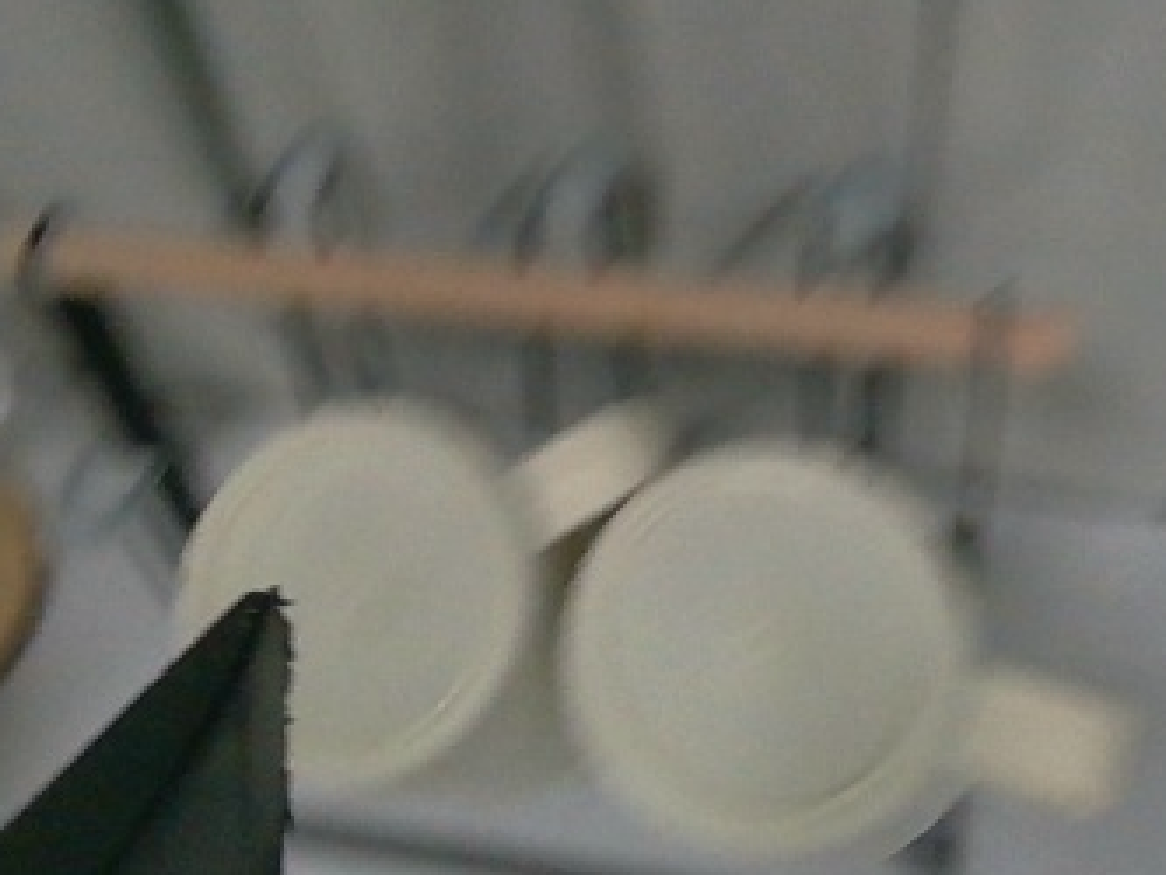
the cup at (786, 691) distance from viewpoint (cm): 25
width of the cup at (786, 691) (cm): 8
